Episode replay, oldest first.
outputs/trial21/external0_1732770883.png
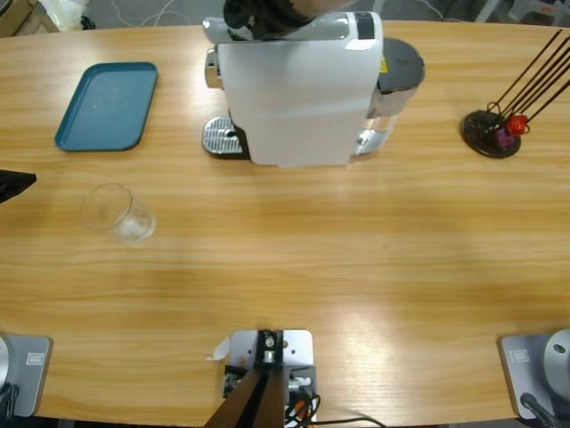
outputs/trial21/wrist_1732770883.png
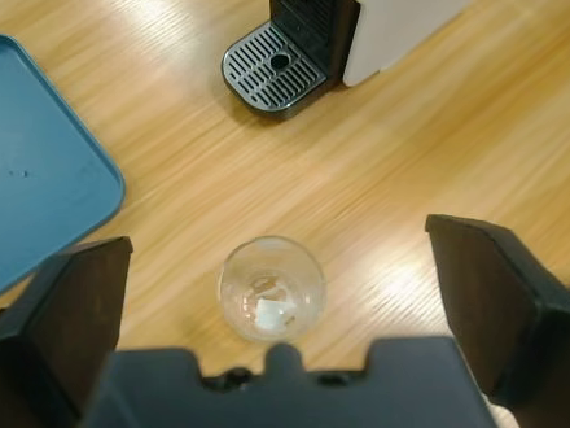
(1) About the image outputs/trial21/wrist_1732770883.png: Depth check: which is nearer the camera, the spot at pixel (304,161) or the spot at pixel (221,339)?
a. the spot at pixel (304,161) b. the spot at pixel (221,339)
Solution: b. the spot at pixel (221,339)
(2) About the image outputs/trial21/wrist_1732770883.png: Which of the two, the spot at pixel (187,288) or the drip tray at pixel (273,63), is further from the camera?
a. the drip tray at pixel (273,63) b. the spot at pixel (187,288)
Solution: a. the drip tray at pixel (273,63)
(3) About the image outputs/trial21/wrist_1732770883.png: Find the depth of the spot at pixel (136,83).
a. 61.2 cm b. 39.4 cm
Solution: b. 39.4 cm
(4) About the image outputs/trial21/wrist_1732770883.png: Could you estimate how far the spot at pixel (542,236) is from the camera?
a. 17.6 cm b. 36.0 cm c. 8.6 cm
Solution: b. 36.0 cm
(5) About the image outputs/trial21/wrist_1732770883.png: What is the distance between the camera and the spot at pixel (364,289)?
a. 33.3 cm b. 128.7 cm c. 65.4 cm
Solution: a. 33.3 cm
